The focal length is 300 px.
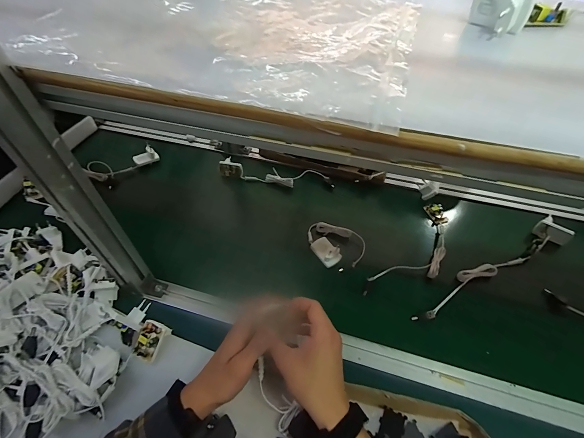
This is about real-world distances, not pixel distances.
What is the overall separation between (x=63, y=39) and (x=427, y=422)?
25.89 inches

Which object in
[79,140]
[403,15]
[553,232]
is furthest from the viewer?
[79,140]

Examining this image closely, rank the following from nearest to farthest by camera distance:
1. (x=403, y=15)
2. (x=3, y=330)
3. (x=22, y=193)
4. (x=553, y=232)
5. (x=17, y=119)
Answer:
1. (x=17, y=119)
2. (x=403, y=15)
3. (x=3, y=330)
4. (x=553, y=232)
5. (x=22, y=193)

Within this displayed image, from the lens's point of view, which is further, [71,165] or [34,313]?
[34,313]

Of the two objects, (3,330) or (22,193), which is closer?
(3,330)

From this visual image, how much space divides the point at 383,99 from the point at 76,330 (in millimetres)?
540

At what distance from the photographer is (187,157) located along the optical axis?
121.7 centimetres

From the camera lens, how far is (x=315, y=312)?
39.5 cm

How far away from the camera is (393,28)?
13.03 inches

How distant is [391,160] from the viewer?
260mm

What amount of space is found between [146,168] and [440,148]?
0.82 m

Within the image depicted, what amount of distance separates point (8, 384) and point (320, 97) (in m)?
0.58

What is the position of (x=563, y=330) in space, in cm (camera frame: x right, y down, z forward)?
(47.4, 19.4, 52.9)

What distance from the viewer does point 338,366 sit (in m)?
0.37

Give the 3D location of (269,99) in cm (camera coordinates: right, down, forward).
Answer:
(-1.8, -9.5, 24.1)

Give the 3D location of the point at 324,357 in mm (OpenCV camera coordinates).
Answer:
(40, 167, 368)

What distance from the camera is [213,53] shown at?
0.34 m

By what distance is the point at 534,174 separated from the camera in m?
0.23

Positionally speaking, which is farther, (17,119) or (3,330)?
(3,330)

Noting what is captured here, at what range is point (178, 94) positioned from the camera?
259 mm

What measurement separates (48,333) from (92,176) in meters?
0.41

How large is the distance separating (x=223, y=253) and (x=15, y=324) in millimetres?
632

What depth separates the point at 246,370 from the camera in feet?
1.20
